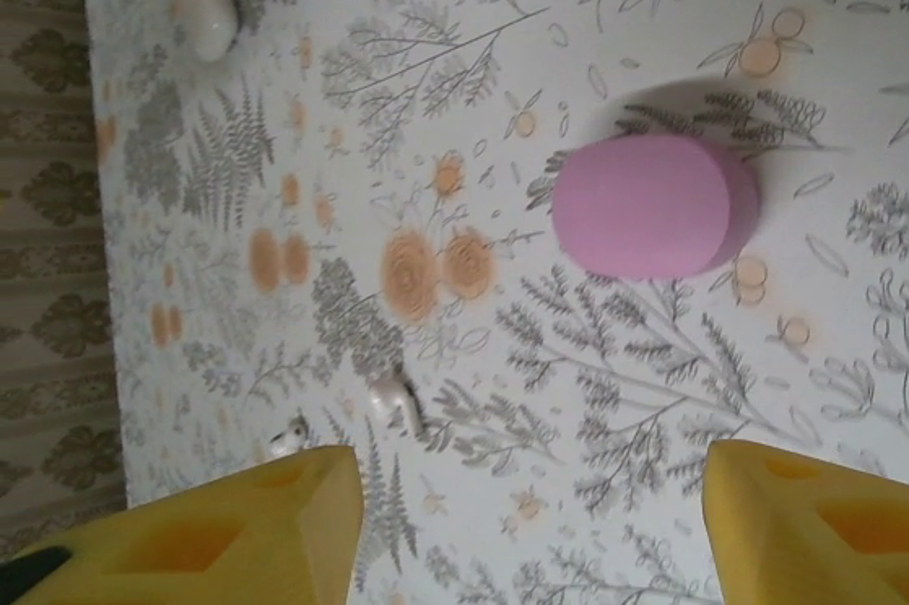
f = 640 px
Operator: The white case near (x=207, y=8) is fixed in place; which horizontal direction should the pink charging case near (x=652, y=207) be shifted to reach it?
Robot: Left.
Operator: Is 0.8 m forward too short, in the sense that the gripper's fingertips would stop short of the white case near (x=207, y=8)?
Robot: Nope.
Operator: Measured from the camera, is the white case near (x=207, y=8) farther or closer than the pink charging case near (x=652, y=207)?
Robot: Farther.
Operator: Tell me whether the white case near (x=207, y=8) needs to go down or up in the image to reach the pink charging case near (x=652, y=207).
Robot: Down.
